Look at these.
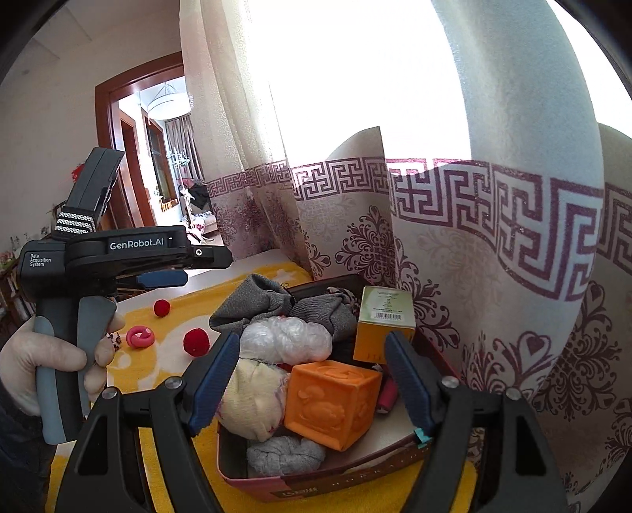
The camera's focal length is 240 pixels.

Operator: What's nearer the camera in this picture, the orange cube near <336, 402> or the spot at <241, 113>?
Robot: orange cube near <336, 402>
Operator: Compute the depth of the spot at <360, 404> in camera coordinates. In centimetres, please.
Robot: 15
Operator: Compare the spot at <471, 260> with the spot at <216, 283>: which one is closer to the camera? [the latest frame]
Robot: spot at <471, 260>
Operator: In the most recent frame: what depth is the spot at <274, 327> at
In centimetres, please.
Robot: 20
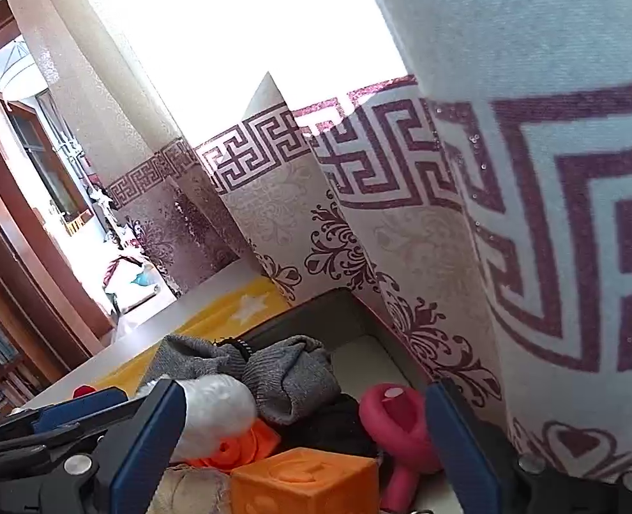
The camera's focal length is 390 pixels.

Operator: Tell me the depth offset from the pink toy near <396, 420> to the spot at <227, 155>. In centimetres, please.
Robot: 11
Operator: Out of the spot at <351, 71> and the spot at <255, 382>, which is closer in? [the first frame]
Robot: spot at <255, 382>
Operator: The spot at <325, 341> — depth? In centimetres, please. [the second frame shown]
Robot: 34
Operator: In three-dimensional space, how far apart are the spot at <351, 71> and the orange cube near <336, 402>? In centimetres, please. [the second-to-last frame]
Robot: 36
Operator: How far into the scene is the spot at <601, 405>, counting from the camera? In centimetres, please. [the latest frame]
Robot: 6
